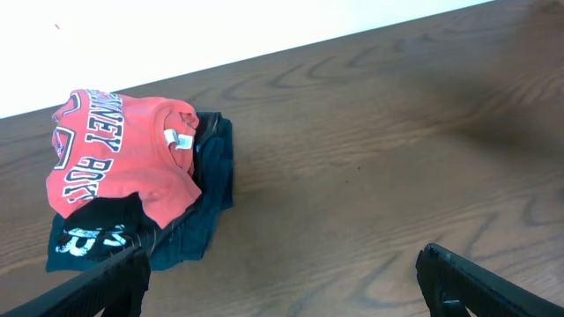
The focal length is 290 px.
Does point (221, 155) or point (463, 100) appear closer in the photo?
point (221, 155)

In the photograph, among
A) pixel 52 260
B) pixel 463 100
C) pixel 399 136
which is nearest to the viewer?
pixel 52 260

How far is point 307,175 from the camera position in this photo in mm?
542

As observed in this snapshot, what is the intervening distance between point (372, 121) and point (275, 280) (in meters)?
0.371

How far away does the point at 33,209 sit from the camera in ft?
1.693

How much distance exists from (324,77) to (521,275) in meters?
0.520

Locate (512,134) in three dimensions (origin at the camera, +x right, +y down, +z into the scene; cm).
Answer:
(46.9, -5.0, 58.2)

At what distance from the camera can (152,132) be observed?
0.436 metres

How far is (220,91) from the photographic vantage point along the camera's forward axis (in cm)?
65.5

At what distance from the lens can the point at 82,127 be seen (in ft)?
1.300

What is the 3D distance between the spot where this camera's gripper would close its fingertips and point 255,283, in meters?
0.390

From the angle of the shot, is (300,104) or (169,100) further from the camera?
(300,104)

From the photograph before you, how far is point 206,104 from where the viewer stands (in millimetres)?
636

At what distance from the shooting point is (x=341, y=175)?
1.774 ft

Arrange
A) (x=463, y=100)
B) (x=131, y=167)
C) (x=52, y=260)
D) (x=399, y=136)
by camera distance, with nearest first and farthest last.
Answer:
(x=131, y=167), (x=52, y=260), (x=399, y=136), (x=463, y=100)

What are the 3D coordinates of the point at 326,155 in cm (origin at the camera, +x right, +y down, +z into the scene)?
(8.3, -0.7, 56.4)

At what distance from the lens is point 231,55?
69.2 centimetres

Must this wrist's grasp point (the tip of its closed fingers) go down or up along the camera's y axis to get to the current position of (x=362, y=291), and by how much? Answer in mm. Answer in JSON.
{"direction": "down", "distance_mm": 171}

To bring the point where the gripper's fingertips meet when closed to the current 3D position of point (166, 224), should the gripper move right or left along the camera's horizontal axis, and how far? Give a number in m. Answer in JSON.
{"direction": "left", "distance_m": 0.162}

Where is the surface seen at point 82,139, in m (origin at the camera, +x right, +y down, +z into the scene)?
(-0.279, -0.027, 0.391)

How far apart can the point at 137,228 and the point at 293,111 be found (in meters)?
0.374

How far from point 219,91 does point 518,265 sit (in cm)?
64.9

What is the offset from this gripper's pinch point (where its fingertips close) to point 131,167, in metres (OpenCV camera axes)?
(-0.213, -0.021, 0.304)

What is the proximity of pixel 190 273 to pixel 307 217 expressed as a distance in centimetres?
21.2

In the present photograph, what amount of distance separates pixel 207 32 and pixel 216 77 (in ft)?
0.329

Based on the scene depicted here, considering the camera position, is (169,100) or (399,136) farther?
(399,136)

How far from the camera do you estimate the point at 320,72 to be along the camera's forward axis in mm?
680
